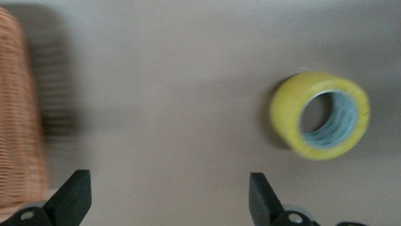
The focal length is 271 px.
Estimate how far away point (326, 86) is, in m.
0.320
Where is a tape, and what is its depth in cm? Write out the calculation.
Position in the image: (290, 110)
Edges: (287, 79), (354, 146)
Span in pixels = √((354 − 287)² + (146 − 79)²) = 95 px
Physical span ≈ 12.1 cm
Depth = focal length × physical span / span in pixels = 271 × 12.1 / 95 = 34.5 cm
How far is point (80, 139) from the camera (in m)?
0.357
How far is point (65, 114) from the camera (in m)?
0.347
